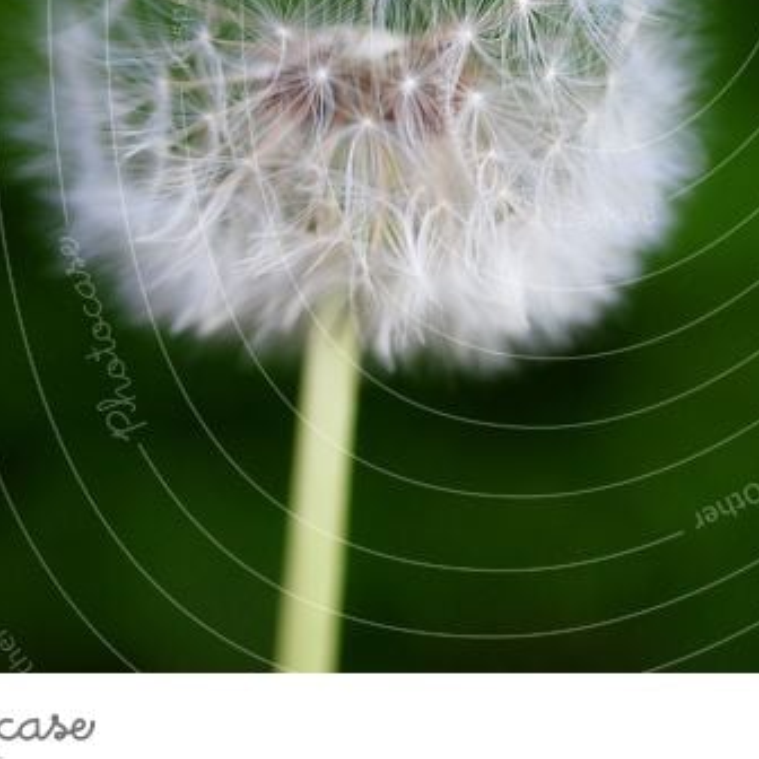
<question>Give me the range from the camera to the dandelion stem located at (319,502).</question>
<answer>15.8 centimeters</answer>
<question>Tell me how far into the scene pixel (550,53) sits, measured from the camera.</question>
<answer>14.5 centimeters</answer>
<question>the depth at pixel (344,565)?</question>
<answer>15.8 centimeters</answer>
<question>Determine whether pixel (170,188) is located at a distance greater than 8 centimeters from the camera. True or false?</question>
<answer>true</answer>
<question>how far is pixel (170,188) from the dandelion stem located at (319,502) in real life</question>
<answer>2.6 centimeters</answer>
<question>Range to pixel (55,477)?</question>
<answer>15.7 centimeters</answer>
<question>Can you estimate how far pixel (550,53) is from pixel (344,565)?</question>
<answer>3.9 centimeters</answer>
